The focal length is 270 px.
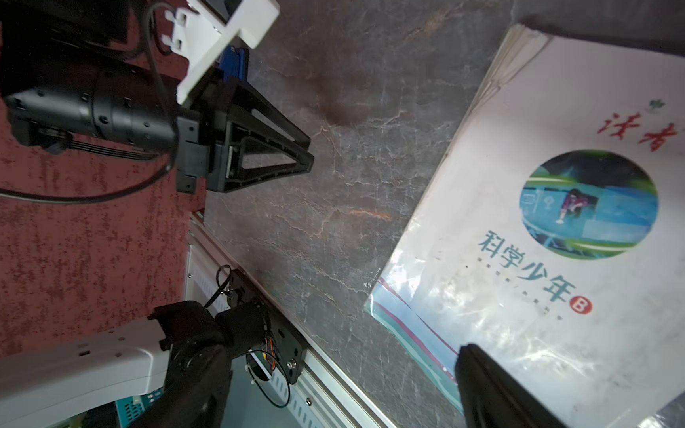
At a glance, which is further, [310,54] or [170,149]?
[310,54]

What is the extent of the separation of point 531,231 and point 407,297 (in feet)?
0.389

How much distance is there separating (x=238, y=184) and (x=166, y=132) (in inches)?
2.48

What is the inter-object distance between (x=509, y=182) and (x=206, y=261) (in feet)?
1.852

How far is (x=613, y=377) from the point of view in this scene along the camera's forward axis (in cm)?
17.8

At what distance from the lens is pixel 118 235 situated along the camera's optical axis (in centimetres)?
52.1

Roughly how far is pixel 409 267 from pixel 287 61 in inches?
11.79

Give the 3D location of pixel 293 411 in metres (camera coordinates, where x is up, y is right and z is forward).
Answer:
(-0.274, -0.072, 0.398)

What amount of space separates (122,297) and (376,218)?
0.607 meters

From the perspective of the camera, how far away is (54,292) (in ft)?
1.586

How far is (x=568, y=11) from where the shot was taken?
0.178 metres

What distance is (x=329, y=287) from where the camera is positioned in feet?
1.108

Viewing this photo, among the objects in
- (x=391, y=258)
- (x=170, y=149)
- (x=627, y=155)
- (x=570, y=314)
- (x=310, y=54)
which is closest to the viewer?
(x=627, y=155)

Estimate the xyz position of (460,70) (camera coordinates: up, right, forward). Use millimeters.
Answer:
(112, 99, 223)

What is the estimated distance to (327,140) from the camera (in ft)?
1.067

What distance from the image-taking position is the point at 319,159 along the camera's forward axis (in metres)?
0.336

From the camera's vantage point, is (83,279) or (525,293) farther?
(83,279)

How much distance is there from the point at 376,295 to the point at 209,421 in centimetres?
21.3

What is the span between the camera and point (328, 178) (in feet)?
1.073

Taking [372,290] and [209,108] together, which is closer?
[209,108]

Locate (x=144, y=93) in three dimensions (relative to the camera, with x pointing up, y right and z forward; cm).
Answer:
(8.2, -14.5, 19.2)

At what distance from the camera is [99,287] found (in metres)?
0.533

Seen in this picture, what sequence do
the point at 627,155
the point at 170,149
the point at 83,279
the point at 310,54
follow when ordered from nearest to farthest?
the point at 627,155 < the point at 170,149 < the point at 310,54 < the point at 83,279
